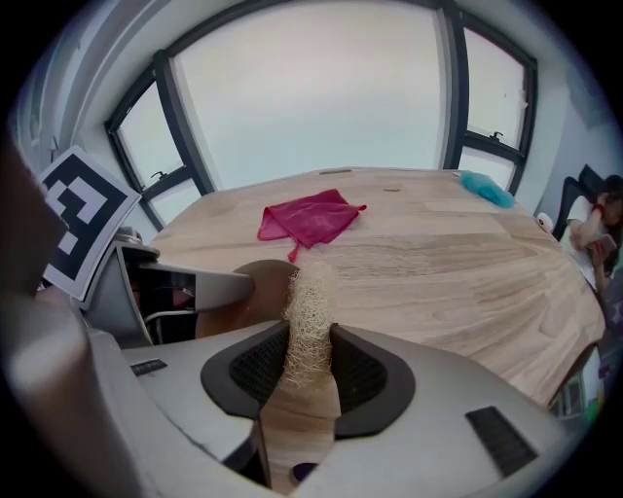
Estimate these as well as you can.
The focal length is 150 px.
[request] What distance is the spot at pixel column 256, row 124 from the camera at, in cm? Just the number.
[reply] 64.2
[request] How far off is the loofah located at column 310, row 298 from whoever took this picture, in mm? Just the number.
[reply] 102
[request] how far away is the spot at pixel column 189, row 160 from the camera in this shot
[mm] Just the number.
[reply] 679
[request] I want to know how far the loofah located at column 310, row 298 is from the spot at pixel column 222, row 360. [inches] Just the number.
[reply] 2.6
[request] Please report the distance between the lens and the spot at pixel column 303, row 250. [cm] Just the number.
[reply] 22.3
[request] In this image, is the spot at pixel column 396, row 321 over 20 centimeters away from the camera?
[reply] no
